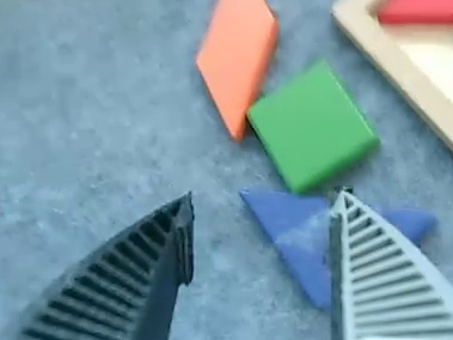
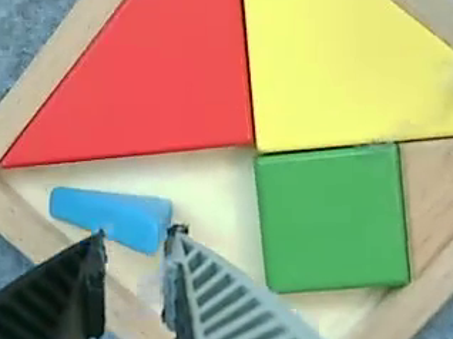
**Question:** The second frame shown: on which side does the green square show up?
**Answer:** right

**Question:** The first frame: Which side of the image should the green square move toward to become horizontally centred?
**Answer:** left

